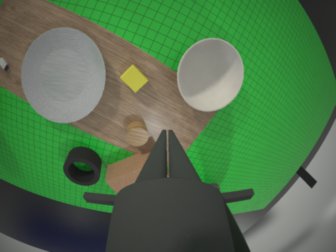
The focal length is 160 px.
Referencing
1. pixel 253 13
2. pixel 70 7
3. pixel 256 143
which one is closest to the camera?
pixel 70 7

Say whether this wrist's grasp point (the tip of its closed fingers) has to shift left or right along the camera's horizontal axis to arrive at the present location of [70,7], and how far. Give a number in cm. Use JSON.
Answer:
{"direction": "left", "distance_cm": 20.3}

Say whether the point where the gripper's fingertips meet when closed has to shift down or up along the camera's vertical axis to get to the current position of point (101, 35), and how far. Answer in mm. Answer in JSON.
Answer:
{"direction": "up", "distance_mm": 196}

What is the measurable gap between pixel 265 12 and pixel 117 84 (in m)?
0.45

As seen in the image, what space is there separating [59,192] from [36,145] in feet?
0.67

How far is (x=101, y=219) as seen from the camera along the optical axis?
1.70 m

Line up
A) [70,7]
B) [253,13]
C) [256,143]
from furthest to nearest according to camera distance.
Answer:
1. [256,143]
2. [253,13]
3. [70,7]

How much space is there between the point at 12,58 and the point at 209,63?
0.49 meters

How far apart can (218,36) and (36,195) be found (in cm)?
223.0

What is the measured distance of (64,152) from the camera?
37.0 centimetres

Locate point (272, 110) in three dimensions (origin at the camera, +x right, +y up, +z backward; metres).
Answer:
(0.374, 0.055, -0.474)

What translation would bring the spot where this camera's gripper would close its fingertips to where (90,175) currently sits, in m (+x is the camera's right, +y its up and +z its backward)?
(-0.220, -0.132, -0.228)

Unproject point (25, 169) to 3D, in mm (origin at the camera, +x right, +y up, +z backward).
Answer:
(-475, -144, -358)

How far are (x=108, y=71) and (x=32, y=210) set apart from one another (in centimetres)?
247.2

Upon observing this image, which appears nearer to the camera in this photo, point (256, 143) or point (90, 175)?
point (90, 175)

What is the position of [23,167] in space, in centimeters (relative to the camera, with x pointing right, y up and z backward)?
(-48.0, -13.7, -35.3)

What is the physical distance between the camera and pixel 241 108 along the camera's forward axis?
0.43 meters

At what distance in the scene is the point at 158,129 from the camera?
40.2 cm

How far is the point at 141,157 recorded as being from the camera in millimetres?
403

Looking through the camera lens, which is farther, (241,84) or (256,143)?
(256,143)

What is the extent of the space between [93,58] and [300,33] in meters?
0.66

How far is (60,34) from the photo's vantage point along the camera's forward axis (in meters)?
0.23

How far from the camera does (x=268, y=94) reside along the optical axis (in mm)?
436

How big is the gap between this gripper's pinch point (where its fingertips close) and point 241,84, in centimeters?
26.1

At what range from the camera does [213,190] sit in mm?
82

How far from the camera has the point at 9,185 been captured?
1.14 metres
